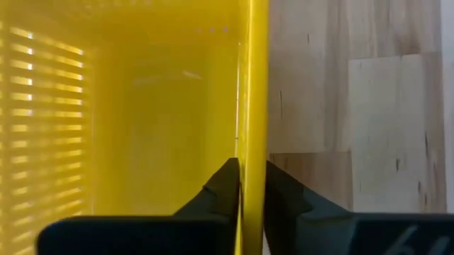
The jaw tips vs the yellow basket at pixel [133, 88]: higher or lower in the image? lower
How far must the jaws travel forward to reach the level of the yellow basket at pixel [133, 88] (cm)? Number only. 4.4
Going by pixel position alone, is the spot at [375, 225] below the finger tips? yes
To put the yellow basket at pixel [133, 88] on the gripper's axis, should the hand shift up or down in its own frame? up
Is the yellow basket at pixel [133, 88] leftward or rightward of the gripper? left
